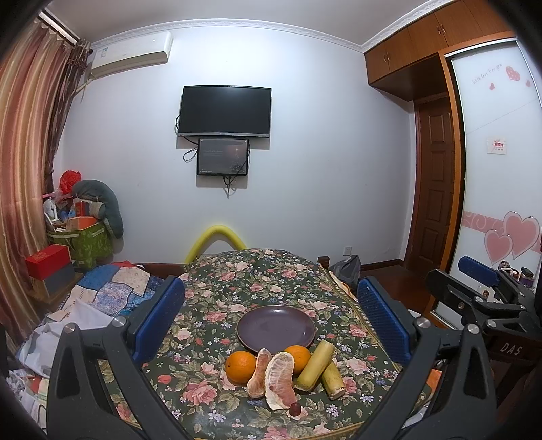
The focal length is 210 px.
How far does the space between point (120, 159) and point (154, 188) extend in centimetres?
43.1

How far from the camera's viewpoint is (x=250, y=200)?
1708 millimetres

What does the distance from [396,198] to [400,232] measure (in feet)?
1.434

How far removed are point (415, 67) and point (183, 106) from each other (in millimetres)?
1976

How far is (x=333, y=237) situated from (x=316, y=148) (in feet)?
2.796

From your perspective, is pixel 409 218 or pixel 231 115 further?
pixel 409 218

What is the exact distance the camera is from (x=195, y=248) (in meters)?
1.632

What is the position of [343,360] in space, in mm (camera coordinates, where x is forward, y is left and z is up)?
(359, -157, -311)

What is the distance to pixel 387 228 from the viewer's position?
210.4cm

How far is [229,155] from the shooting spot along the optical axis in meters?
1.524

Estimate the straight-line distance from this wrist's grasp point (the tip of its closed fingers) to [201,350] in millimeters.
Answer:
383

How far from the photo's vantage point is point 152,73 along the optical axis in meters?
1.287

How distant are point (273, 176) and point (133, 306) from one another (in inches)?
54.72

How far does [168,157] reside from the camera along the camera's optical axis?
148.9cm

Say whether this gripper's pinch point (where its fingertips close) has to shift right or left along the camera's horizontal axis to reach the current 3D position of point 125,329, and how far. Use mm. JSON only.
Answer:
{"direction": "left", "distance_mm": 57}

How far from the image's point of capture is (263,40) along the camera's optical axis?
4.682 feet

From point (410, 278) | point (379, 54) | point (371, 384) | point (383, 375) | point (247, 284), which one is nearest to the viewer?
point (371, 384)

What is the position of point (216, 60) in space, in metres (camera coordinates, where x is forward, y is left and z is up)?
(1.395, 0.481, 1.380)

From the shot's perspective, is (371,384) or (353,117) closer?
(371,384)

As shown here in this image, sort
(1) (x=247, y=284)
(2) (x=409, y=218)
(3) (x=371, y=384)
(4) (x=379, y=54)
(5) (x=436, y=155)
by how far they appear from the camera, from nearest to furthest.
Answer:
(3) (x=371, y=384) → (1) (x=247, y=284) → (4) (x=379, y=54) → (5) (x=436, y=155) → (2) (x=409, y=218)

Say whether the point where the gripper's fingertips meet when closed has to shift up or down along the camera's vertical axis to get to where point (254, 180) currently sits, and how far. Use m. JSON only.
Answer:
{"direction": "up", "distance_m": 0.343}

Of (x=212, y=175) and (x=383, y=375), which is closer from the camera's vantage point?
(x=383, y=375)

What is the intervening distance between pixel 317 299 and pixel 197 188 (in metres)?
1.308

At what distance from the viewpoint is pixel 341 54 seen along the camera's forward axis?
1.597m

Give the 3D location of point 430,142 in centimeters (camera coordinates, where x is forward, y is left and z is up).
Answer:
(167.3, -173.2, 82.9)

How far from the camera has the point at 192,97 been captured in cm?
137.1

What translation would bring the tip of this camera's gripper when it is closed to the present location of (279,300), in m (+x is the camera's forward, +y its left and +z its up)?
(0.519, -0.028, -0.236)
